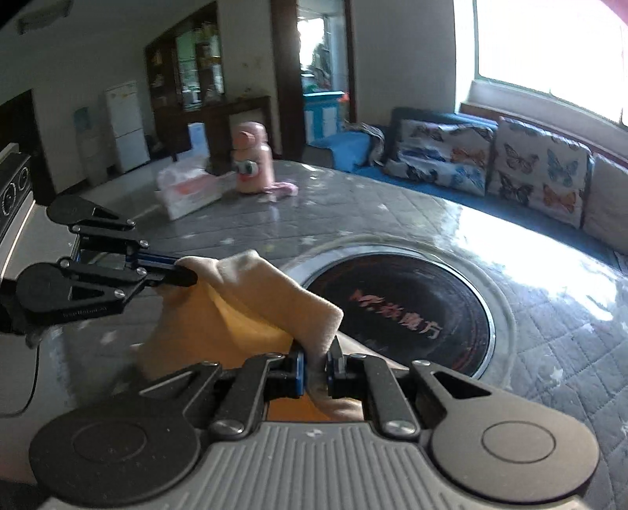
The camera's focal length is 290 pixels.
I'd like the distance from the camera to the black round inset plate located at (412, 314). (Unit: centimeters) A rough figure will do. About 31 centimeters from the camera.
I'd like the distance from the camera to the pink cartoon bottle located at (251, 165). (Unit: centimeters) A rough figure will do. About 55 centimeters from the camera.
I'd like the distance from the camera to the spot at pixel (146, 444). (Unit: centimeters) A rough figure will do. About 4 centimeters from the camera.
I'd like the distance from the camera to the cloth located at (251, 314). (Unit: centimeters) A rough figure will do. About 16 centimeters from the camera.
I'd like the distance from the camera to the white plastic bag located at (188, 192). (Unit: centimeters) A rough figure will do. About 52 centimeters from the camera.
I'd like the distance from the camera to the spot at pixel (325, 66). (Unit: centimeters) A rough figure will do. About 328 centimeters from the camera.
